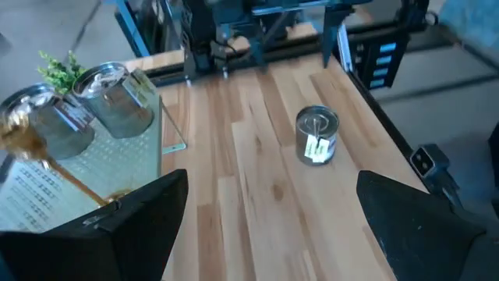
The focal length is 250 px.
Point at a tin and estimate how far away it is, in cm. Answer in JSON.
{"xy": [317, 121], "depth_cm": 45.2}
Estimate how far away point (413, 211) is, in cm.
7.5
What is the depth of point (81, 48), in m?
2.70
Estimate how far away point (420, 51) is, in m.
2.21
